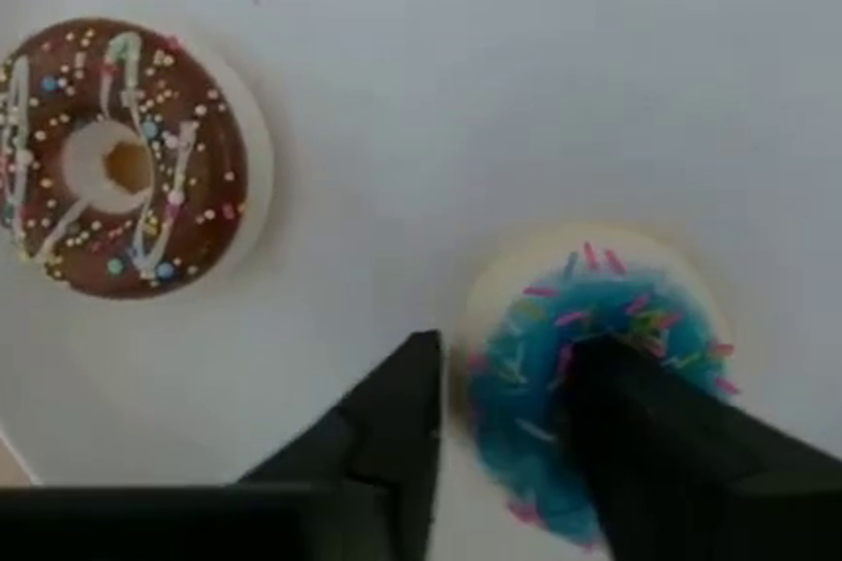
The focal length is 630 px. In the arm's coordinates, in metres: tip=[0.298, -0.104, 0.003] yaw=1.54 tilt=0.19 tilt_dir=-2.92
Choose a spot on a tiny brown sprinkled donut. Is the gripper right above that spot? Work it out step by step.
Tiny brown sprinkled donut: at (106, 155)
Where the gripper would land: (499, 343)
Offset right in the image ≈ -0.065 m
Offset up in the image ≈ 0.033 m
Image right, in the arm's axes = (cos(yaw), sin(yaw)) = (cos(1.54), sin(1.54)) = (0.031, 1.000)
Image up, in the arm's axes = (-sin(yaw), cos(yaw)) = (-1.000, 0.031)
Move = offset right × image right + offset up × image up = -0.065 × (0.031, 1.000) + 0.033 × (-1.000, 0.031) = (-0.035, -0.064) m
New position = tip + move = (0.298, -0.104) + (-0.035, -0.064) = (0.263, -0.168) m
Distance to move = √((-0.035)² + (-0.064)²) = 0.073 m
Lined up (within 0.02 m)? 0.073 ≥ 0.02, so no
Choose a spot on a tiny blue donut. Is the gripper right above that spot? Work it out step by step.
Tiny blue donut: at (522, 388)
Where the gripper would land: (499, 343)
Offset right in the image ≈ 0.003 m
Offset up in the image ≈ -0.002 m
Image right, in the arm's axes = (cos(yaw), sin(yaw)) = (cos(1.54), sin(1.54)) = (0.031, 1.000)
Image up, in the arm's axes = (-sin(yaw), cos(yaw)) = (-1.000, 0.031)
Move = offset right × image right + offset up × image up = 0.003 × (0.031, 1.000) + (-0.002) × (-1.000, 0.031) = (0.002, 0.003) m
New position = tip + move = (0.298, -0.104) + (0.002, 0.003) = (0.300, -0.101) m
Distance to move = √(0.002² + 0.003²) = 0.004 m
Lined up (within 0.02 m)? 0.004 < 0.02, so yes
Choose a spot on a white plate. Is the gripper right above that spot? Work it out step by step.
White plate: at (631, 51)
Where the gripper would land: (499, 343)
Offset right in the image ≈ 0.021 m
Offset up in the image ≈ 0.050 m
Image right, in the arm's axes = (cos(yaw), sin(yaw)) = (cos(1.54), sin(1.54)) = (0.031, 1.000)
Image up, in the arm's axes = (-sin(yaw), cos(yaw)) = (-1.000, 0.031)
Move = offset right × image right + offset up × image up = 0.021 × (0.031, 1.000) + 0.050 × (-1.000, 0.031) = (-0.049, 0.023) m
New position = tip + move = (0.298, -0.104) + (-0.049, 0.023) = (0.249, -0.081) m
Distance to move = √((-0.049)² + 0.023²) = 0.054 m
Lined up (within 0.02 m)? 0.054 ≥ 0.02, so no
